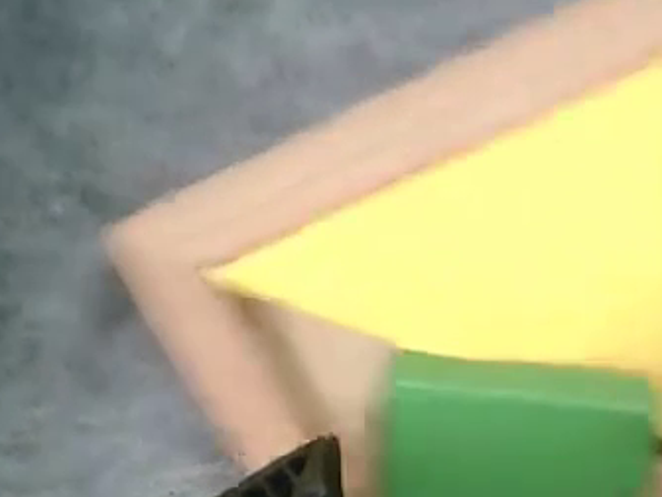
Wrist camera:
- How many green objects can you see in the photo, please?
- There is one green object in view.
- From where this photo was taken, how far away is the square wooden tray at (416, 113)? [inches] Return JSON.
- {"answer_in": 4.5}
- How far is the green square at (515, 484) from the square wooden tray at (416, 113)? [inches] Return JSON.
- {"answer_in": 2.0}
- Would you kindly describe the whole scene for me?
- A pale, wood-coloured frame with a sharp yellow shape inside it rests on a mottled grey surface. A green block is at the lower right, and a dark, textured tip that looks like part of a gripper shows at the bottom edge.
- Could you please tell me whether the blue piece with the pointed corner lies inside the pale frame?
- The piece with the pointed corner is inside the pale frame, but it is yellow rather than blue.
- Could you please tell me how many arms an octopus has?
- An octopus has eight arms.
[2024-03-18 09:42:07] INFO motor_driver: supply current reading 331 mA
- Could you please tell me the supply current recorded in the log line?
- The recorded supply current is 331 mA.
